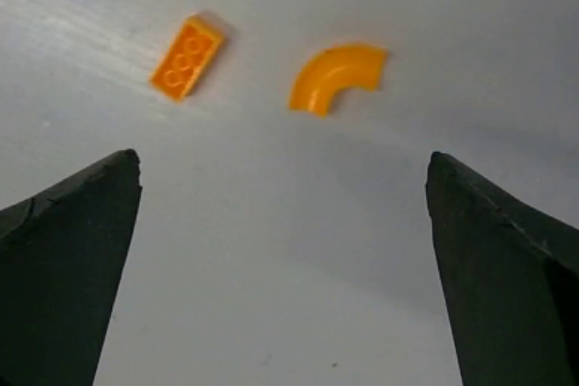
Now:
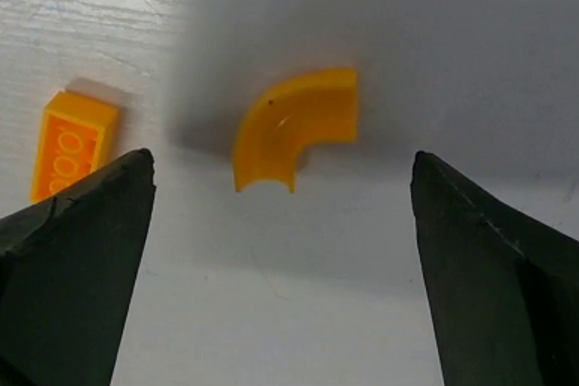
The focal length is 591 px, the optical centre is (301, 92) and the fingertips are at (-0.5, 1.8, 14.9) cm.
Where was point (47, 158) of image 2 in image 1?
[171, 53]
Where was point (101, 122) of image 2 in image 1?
[217, 38]
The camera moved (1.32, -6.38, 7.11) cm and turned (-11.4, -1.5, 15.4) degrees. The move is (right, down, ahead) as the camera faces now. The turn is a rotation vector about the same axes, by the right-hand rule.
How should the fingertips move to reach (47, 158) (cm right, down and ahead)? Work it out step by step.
In image 1: (171, 53)
Lens distortion: small
Without the rotation = (171, 53) rotated by (11.4, 1.5, -15.4) degrees = (162, -31)
Shift in y = -31 - 158 = -189 px
Pixels from centre = -31 - 92 = -123 px
Depth = (focal length · move down - pixels from centre · move ahead) / shift = (591 · (-6.38) - (-123) · 7.11) / (-189) = (-3770.58 - (-874.53)) / (-189) = -2896.05 / (-189) = 15.3 cm
Right of the camera = (x - centre x) · depth / focal length = (47 - 301) · 15.3 / 591 = -6.6 cm
Down from the camera = (y - centre y) · depth / focal length = (158 - 92) · 15.3 / 591 = 1.7 cm
Offset = (right, down, depth) - fingertips = (-6.6, 1.7, 15.3) - (-0.5, 1.8, 14.9) = (-6.1, -0.1, 0.4) cm
Would closing now pinch that exact spot? no
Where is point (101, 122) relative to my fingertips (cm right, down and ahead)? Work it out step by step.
In image 1: (217, 38)
Lens distortion: small
Without the rotation = (217, 38) rotated by (11.4, 1.5, -15.4) degrees = (202, -59)
Shift in y = -59 - 122 = -181 px
Pixels from centre = -59 - 92 = -151 px
Depth = (focal length · move down - pixels from centre · move ahead) / shift = (591 · (-6.38) - (-151) · 7.11) / (-181) = (-3770.58 - (-1073.61)) / (-181) = -2696.97 / (-181) = 14.9 cm
Right of the camera = (x - centre x) · depth / focal length = (101 - 301) · 14.9 / 591 = -5.0 cm
Down from the camera = (y - centre y) · depth / focal length = (122 - 92) · 14.9 / 591 = 0.8 cm
Offset = (right, down, depth) - fingertips = (-5.0, 0.8, 14.9) - (-0.5, 1.8, 14.9) = (-4.5, -1.0, 0.0) cm
Would closing now pinch that exact spot? maybe
